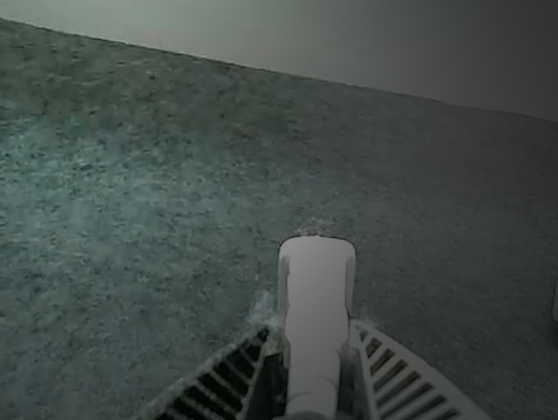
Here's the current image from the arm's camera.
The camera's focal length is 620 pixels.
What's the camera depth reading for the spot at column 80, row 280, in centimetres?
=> 23.8 centimetres
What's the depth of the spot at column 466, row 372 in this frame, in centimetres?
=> 23.0 centimetres
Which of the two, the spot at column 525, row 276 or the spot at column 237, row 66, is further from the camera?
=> The spot at column 237, row 66
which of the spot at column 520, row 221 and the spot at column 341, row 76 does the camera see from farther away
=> The spot at column 341, row 76
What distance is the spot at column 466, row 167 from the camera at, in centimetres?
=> 33.8 centimetres
